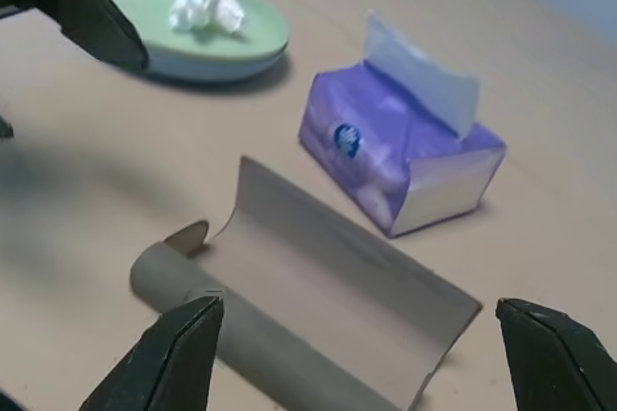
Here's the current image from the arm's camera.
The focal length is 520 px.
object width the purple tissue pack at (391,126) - 4.0 inches
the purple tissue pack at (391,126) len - 5.7 inches
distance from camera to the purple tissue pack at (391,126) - 13.6 inches
